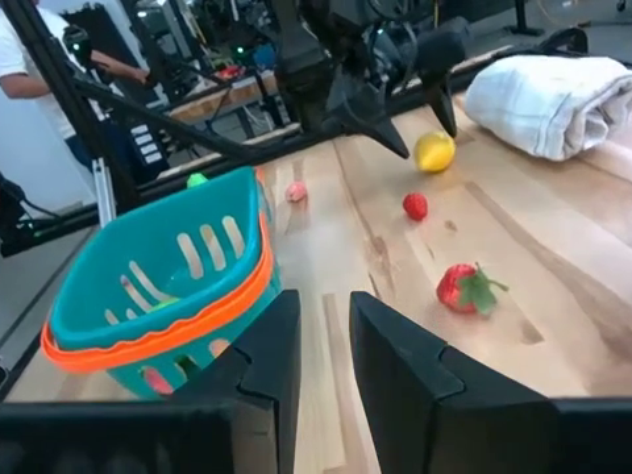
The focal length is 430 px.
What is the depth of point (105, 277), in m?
0.391
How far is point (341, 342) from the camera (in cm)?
31.9
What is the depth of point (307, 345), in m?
0.329
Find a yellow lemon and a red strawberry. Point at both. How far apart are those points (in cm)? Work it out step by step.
Yellow lemon: at (435, 144), depth ≈ 47.7 cm
Red strawberry: at (415, 203), depth ≈ 41.9 cm
Difference in the image plane ≈ 8.0 cm
Depth difference = 47.7 - 41.9 = 5.8 cm
Straight-line distance = sqrt(difference in the image plane^2 + depth difference^2) = sqrt(8.0^2 + 5.8^2) = 9.9 cm
